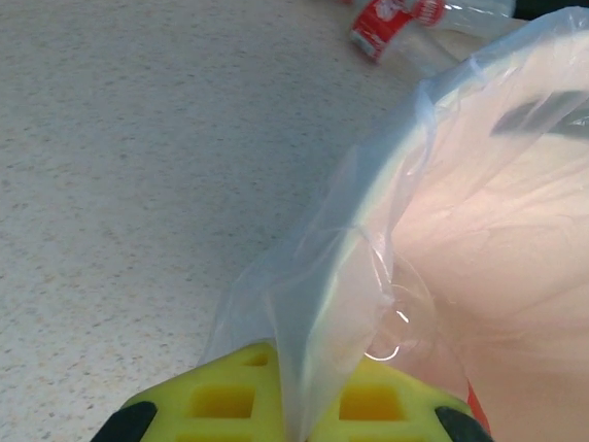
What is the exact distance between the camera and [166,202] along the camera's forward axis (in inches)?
14.99

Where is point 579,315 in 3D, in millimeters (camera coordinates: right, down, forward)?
(161, 53, 227)

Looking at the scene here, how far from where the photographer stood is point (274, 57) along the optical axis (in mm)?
453

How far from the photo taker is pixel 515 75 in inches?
4.34

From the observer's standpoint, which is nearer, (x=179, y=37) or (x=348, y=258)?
(x=348, y=258)

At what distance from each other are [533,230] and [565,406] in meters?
0.122

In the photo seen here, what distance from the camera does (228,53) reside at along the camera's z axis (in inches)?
17.42

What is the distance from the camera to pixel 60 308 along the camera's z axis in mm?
337

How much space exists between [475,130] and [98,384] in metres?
0.339

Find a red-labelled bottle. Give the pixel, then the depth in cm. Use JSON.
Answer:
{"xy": [408, 6], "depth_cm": 46.8}

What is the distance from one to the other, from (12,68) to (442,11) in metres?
0.471

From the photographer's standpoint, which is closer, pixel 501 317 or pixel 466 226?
pixel 466 226

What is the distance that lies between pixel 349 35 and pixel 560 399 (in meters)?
0.421

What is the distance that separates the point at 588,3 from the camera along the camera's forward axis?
0.539 metres

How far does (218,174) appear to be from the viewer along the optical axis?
39.9 centimetres

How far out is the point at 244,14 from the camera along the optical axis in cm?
46.2

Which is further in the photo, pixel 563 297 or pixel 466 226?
pixel 563 297

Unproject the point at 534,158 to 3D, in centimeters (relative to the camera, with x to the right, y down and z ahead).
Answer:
(9.8, -2.6, 16.2)
